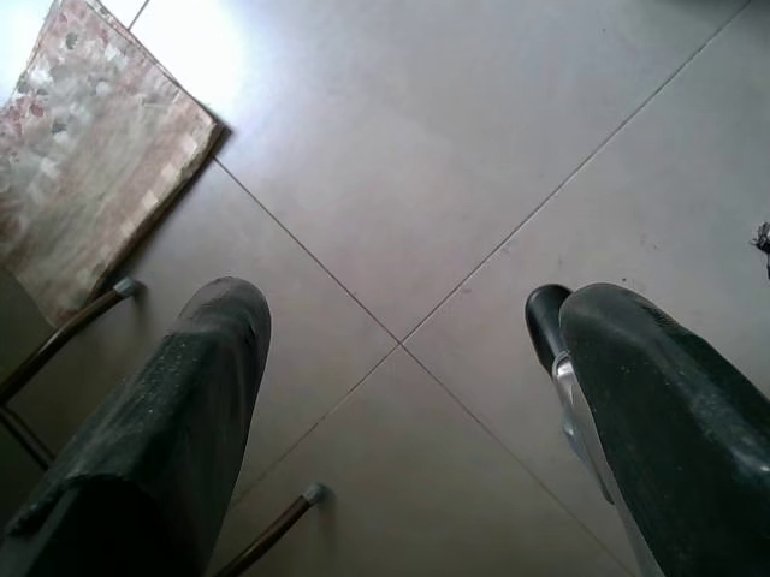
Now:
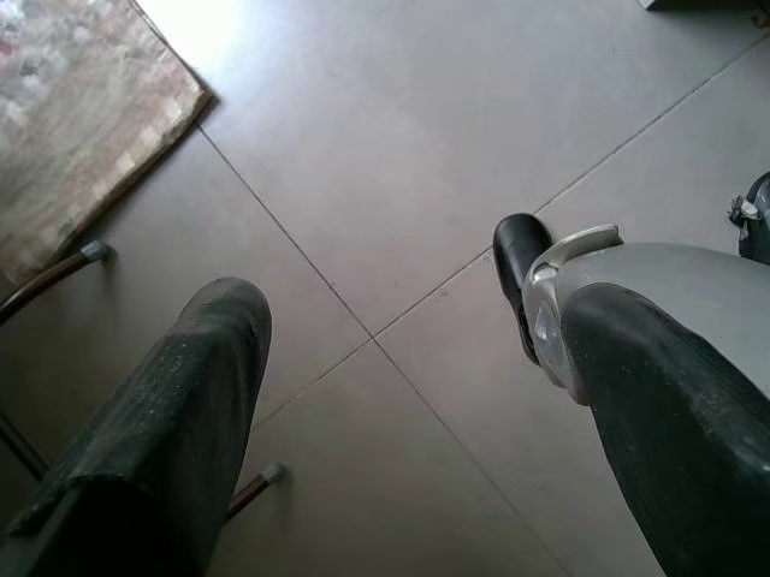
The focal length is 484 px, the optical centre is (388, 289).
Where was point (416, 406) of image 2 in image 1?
[452, 410]
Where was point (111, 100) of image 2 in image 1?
[132, 143]
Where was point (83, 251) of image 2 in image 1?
[115, 289]
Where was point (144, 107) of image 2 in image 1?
[163, 146]
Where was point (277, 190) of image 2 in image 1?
[293, 208]
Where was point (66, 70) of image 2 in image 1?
[92, 123]
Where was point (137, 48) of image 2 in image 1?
[154, 93]
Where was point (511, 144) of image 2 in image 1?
[515, 135]
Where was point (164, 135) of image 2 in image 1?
[182, 169]
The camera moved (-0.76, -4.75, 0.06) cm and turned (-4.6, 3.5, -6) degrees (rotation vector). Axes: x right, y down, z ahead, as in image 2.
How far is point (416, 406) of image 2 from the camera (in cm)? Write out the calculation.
In image 1: (452, 410)
Lens distortion: small
With the camera's turn undone = (452, 410) rotated by (4.6, -3.5, 6) degrees = (411, 373)
Parallax in y = 373 − 406 = -33 px
Pixels from centre = 373 − 289 = 84 px
Depth = (focal length × move down − pixels from centre × move ahead) ÷ parallax = (484 × (-4.75) − 84 × 0.06) ÷ (-33) = (-2299 − 5.04) ÷ (-33) = -2304.04 ÷ (-33) = 69.8 cm
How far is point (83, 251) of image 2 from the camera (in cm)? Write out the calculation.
In image 1: (115, 289)
Lens distortion: small
With the camera's turn undone = (115, 289) rotated by (4.6, -3.5, 6) degrees = (77, 218)
Parallax in y = 218 − 251 = -33 px
Pixels from centre = 218 − 289 = -71 px
Depth = (focal length × move down − pixels from centre × move ahead) ÷ parallax = (484 × (-4.75) − (-71) × 0.06) ÷ (-33) = (-2299 − (-4.26)) ÷ (-33) = -2294.74 ÷ (-33) = 69.5 cm
